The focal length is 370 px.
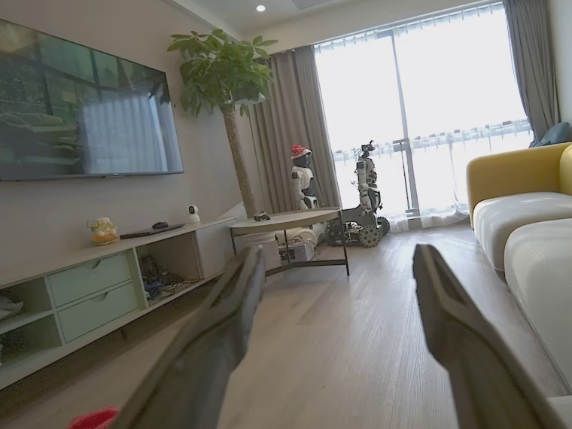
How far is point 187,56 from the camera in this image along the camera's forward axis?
3118mm

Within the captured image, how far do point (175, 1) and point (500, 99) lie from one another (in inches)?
124.46

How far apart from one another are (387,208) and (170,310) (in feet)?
7.985

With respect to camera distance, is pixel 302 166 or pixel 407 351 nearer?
pixel 407 351

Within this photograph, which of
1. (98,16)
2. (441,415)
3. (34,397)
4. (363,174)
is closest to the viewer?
(441,415)

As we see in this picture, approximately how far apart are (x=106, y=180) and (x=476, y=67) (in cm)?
349.5

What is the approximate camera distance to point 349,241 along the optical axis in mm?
3630

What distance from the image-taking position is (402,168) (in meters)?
3.923

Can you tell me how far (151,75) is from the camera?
2.704m

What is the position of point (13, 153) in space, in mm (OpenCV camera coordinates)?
(-1234, -283, 1848)

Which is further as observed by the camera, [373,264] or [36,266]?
[373,264]

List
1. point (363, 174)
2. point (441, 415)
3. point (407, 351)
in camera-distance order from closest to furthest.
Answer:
point (441, 415) < point (407, 351) < point (363, 174)

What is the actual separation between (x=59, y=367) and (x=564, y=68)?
13.999 feet

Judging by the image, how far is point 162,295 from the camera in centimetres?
225.1

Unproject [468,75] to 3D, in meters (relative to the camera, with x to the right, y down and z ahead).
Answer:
(1.883, -1.437, 3.616)

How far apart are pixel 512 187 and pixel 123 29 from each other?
2981 mm

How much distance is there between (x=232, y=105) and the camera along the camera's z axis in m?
3.156

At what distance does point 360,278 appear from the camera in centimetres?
248.9

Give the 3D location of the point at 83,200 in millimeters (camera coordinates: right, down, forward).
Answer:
(-1101, -80, 2217)

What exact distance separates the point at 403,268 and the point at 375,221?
3.443 ft

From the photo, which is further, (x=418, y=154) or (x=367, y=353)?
(x=418, y=154)

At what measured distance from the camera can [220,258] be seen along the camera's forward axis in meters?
2.588

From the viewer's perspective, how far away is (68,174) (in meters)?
2.079
